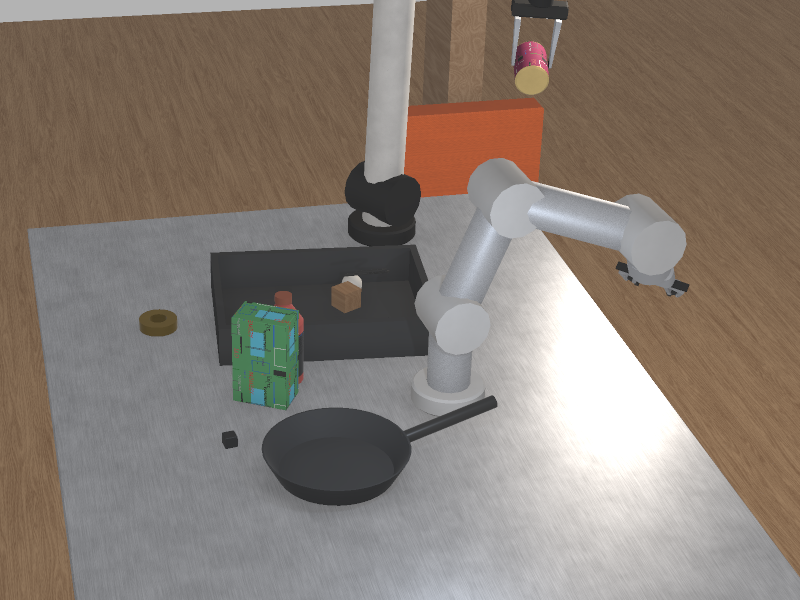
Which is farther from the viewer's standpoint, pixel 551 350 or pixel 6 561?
pixel 6 561

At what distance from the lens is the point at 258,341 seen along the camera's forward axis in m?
2.742

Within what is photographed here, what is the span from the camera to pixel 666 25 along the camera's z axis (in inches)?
287.84

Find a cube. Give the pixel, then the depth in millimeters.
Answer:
[346, 297], 3079 millimeters

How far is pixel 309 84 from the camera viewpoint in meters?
6.529

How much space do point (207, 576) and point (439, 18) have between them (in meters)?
3.178

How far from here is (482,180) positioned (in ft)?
8.771

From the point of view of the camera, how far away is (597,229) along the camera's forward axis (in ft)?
8.657

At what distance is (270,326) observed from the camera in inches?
107.12

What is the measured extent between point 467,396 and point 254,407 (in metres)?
0.365

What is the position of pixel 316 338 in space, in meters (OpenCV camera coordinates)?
(-0.149, 0.069, 2.917)

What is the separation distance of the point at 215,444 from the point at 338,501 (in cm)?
26.9

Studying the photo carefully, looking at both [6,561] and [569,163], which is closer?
[6,561]

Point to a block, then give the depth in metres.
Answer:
(229, 439), 2.675 metres

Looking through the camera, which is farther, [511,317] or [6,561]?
[6,561]

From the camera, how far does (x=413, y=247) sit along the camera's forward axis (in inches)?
125.43

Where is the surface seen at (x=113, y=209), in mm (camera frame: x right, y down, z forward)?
(-957, -302, 5458)

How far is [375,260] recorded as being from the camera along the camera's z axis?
3185 millimetres

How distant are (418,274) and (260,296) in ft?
1.016
